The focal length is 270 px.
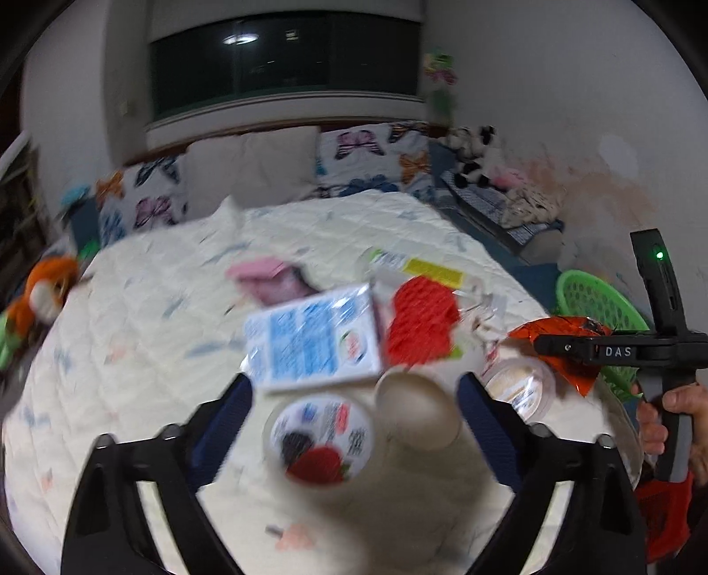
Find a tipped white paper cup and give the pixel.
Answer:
[416, 416]

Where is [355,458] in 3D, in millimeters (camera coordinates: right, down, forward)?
(1, 107, 164)

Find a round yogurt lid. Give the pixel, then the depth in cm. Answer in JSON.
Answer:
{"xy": [320, 437], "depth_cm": 17.6}

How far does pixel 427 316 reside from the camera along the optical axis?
18.0cm

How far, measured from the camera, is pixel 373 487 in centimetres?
16.2

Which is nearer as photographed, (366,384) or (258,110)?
(366,384)

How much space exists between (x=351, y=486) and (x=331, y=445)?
0.110 feet

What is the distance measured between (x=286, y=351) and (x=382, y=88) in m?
2.18

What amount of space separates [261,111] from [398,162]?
3.607ft

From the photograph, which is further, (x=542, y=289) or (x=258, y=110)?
(x=258, y=110)

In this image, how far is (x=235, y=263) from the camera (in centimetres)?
36.8

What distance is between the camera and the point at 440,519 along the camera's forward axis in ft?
0.46

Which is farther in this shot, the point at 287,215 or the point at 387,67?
the point at 387,67

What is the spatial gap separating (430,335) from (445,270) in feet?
0.41

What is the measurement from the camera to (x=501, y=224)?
3.258ft

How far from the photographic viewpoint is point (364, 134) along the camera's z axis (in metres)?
1.03

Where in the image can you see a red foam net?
(421, 319)

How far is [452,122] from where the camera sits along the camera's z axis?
1.43m

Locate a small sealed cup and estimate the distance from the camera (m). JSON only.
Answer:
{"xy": [520, 385], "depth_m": 0.191}

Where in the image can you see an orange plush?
[40, 296]

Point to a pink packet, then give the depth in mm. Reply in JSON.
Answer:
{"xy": [270, 278], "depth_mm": 191}

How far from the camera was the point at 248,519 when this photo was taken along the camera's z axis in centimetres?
13.6

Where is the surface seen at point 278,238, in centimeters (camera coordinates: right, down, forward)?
(-12.2, -10.2, 42.6)
